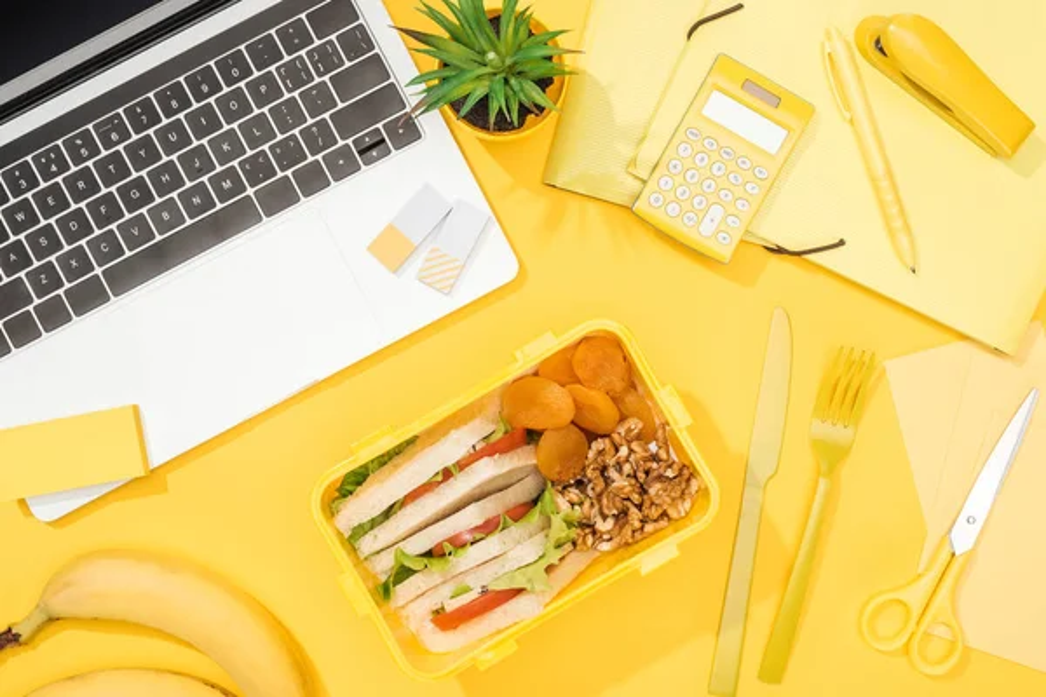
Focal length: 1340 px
Question: What's the spatial distance between the yellow scissors seen at (x=945, y=565) and the yellow pen seen at (x=869, y=142), in cm?
Answer: Somewhere around 24.2 cm.

Question: Please, the length of the yellow stapler, in cm?
Answer: Maybe 10.7 cm.

Question: I'm curious how long the calculator is. (Unit: cm)
Answer: About 10.1 cm.

Question: At what distance from the camera does the yellow plastic fork appear, in cm?
Answer: Around 75.8 cm.

Question: Measure the width of the yellow stapler from the image. (Unit: cm)
Answer: 3.4 cm, roughly.

